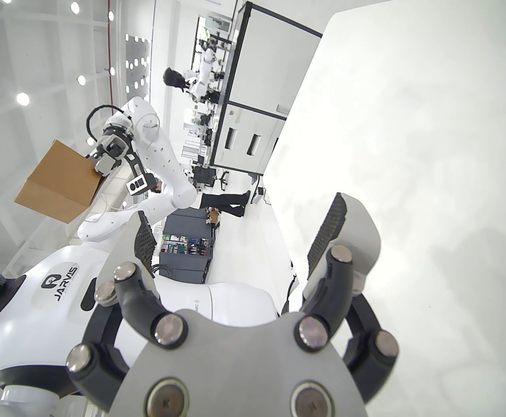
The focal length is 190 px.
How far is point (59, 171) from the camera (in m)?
0.266
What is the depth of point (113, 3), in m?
4.505
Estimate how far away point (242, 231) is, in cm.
350.7
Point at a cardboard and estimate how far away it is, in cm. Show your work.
Location: (62, 186)
Edge pixels: (44, 214), (81, 155)
Apparent size = √((81 − 44)² + (214 − 155)²) = 70 px
True size ≈ 10.6 cm
Depth = focal length × true size / apparent size = 190 × 10.6 / 70 = 28.8 cm
